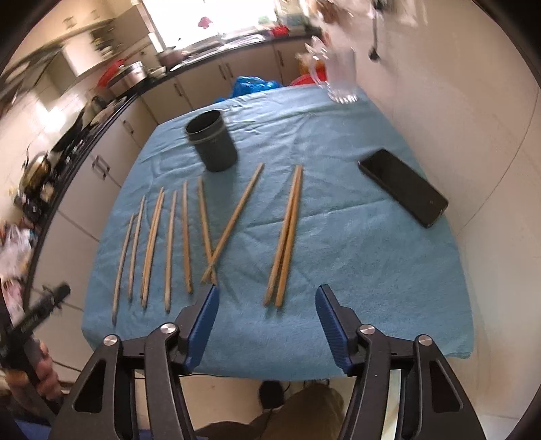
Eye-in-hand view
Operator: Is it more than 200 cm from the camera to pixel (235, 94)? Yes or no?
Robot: No.
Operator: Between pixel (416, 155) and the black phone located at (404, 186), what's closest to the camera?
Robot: black phone located at (404, 186)
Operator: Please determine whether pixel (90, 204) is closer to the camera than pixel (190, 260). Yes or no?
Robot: No.
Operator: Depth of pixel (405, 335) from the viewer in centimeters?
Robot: 18.3
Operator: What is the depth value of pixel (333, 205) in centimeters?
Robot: 29.5
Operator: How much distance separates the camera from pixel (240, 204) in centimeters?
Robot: 32.7
